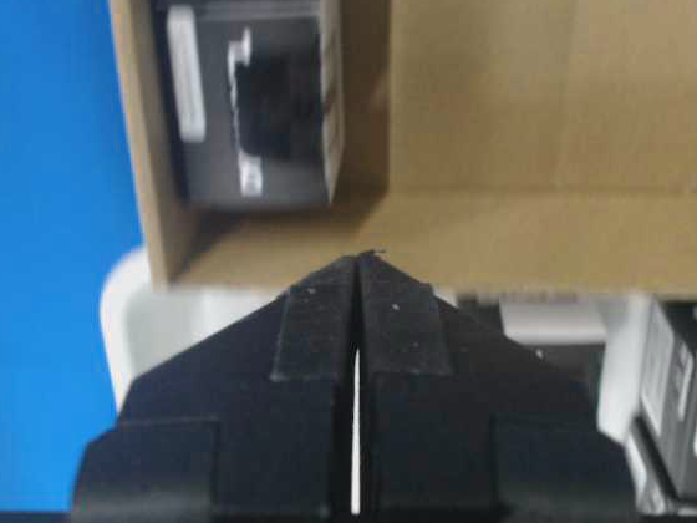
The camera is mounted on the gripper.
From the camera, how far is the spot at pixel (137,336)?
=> The depth of the spot at pixel (137,336) is 12.0 inches.
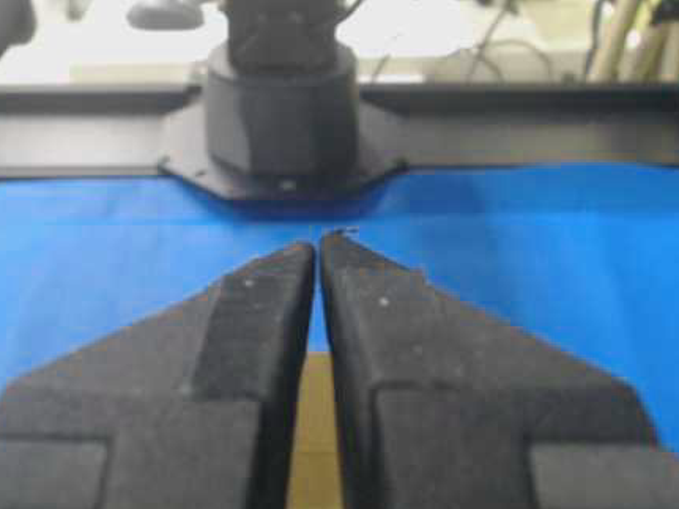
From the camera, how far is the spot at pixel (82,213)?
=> The depth of the spot at pixel (82,213) is 29.6 inches.
